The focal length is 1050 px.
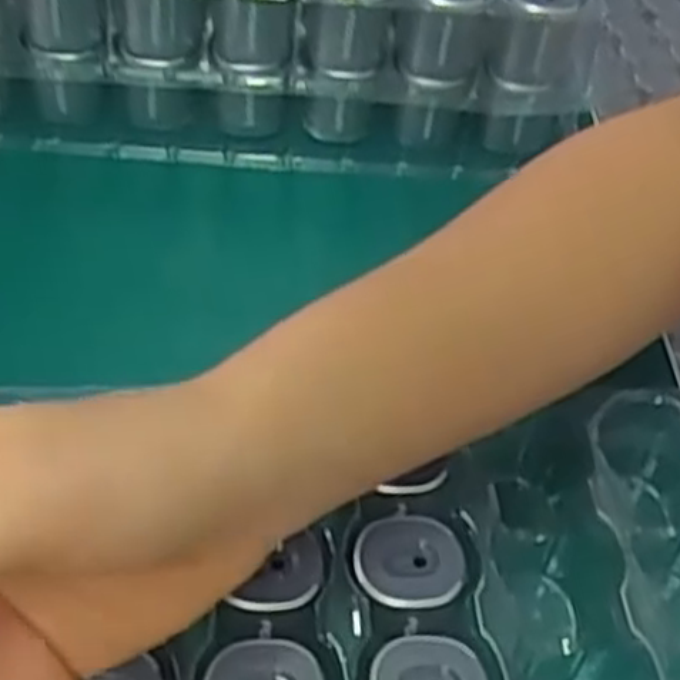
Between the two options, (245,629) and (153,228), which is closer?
(245,629)

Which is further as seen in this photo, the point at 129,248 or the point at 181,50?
the point at 129,248

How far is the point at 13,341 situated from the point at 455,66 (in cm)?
26.7

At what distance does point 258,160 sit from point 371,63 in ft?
0.211

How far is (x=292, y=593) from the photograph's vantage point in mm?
276

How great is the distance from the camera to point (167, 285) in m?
0.525

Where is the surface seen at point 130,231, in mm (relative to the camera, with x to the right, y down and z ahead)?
(-99, -51, 492)

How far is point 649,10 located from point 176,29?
0.591m

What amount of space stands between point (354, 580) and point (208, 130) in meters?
0.250

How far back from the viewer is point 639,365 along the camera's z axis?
13.30 inches

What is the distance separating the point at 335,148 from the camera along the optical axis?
466 mm

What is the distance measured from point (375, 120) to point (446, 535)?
22.3 cm

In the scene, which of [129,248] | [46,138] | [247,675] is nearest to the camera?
[247,675]

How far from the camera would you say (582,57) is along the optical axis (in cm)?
43.9

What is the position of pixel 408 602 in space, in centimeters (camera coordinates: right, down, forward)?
(1.8, 6.9, 27.9)

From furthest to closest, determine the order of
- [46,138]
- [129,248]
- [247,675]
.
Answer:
[129,248] > [46,138] > [247,675]

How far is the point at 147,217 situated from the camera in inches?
19.05

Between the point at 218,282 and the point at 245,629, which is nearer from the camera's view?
the point at 245,629

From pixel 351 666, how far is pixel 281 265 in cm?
28.6

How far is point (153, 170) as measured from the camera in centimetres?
45.9

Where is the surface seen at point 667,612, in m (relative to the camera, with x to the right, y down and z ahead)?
(0.100, 0.083, 0.323)

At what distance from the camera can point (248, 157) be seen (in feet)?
1.475

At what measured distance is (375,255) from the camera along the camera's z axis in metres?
0.517
